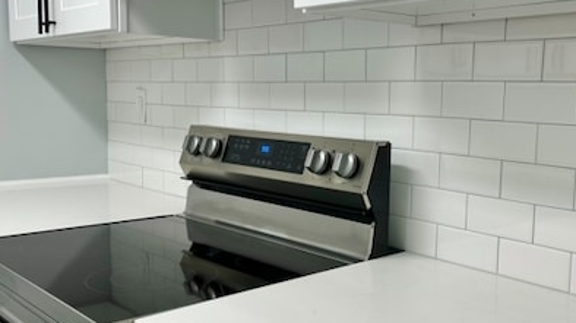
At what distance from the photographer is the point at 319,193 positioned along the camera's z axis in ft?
4.59

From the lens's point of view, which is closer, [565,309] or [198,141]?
[565,309]

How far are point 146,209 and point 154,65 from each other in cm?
61

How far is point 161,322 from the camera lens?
3.22 ft

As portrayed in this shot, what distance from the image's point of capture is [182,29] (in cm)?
194

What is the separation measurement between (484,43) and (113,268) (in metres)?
0.90

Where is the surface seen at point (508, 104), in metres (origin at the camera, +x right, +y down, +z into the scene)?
(0.43, -0.11, 1.16)

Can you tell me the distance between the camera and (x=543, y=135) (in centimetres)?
110

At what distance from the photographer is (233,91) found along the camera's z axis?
1940 millimetres

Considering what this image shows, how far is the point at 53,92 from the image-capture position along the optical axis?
99.9 inches

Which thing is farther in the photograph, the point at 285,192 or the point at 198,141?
the point at 198,141

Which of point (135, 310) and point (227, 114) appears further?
point (227, 114)

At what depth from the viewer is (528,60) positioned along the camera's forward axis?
3.67ft

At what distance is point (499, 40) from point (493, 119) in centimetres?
15

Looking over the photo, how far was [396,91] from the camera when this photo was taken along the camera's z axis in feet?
4.56

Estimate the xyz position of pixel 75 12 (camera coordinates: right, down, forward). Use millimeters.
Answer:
(-645, -456, 1974)

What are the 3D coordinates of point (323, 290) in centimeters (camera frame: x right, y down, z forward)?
(7, 24, 112)

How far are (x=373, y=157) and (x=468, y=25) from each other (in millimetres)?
333

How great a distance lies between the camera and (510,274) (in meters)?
1.17

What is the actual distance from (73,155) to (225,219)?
114 centimetres

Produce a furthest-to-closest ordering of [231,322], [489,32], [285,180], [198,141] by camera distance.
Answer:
[198,141]
[285,180]
[489,32]
[231,322]

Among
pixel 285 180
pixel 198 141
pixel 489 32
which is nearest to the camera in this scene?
pixel 489 32

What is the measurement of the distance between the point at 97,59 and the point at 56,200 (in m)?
0.73
